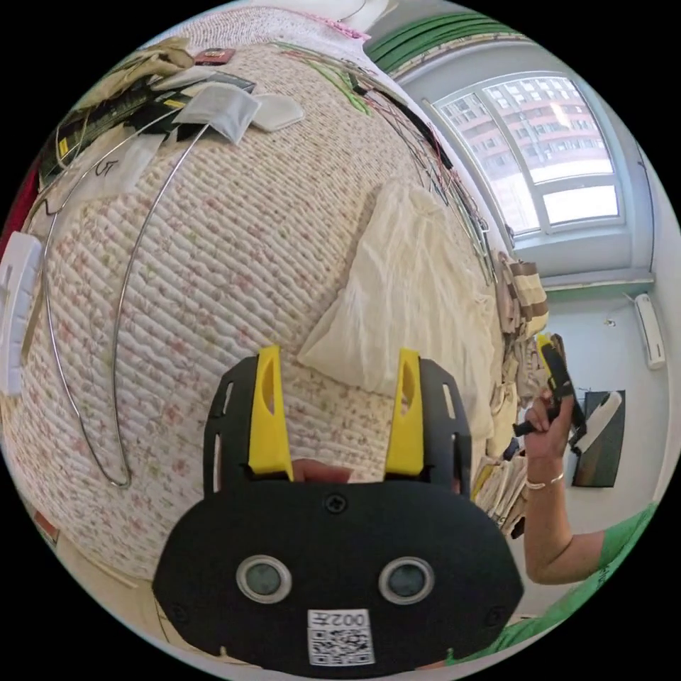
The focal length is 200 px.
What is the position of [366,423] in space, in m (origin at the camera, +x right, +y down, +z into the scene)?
(0.025, 0.088, 0.222)

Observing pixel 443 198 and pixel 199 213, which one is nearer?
pixel 199 213

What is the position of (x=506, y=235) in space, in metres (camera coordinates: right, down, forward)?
(2.100, -1.450, 1.840)

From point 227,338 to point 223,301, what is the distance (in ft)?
0.095

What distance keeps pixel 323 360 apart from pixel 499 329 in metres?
0.928

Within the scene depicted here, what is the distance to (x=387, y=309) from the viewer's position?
0.233 meters

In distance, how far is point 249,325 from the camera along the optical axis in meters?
0.151

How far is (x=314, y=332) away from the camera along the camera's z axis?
7.65 inches

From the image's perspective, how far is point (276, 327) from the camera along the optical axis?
0.168m

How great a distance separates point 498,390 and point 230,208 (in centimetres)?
92.1

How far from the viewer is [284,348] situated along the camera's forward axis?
6.85 inches

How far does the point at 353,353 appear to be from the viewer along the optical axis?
0.637 feet

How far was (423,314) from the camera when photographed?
0.928ft

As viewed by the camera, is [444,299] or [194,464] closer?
[194,464]

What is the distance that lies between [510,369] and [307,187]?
3.435 ft

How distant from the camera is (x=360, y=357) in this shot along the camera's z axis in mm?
198

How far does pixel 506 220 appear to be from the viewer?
5.971ft

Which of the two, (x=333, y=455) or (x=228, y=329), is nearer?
(x=228, y=329)

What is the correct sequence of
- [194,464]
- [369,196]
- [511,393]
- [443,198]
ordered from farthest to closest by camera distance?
[511,393]
[443,198]
[369,196]
[194,464]

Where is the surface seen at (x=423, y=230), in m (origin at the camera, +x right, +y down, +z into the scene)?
(0.142, -0.210, 0.309)

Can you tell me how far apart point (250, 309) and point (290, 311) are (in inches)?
1.50

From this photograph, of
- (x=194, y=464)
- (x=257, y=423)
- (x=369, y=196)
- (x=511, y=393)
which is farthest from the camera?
(x=511, y=393)

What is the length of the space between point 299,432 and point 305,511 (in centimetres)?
14.0
